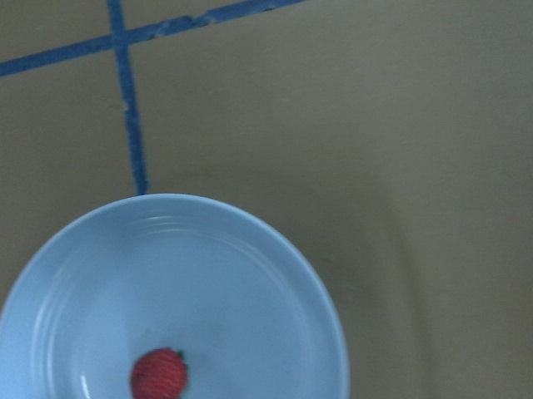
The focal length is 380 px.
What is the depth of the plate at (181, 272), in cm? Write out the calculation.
Actual size ≈ 18.3 cm
Opposite edges: (9, 296), (328, 296)
Size in pixels = 328 - 9 = 319 px
Distance from the camera = focal length × actual size / size in pixels = 380 × 18.3 / 319 = 21.8 cm
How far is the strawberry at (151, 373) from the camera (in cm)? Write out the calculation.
Actual size ≈ 3.4 cm
Opposite edges: (132, 373), (186, 373)
Size in pixels = 186 - 132 = 54 px
Distance from the camera = focal length × actual size / size in pixels = 380 × 3.4 / 54 = 23.9 cm
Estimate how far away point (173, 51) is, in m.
0.250
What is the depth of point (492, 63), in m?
0.228
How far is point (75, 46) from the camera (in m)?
0.257
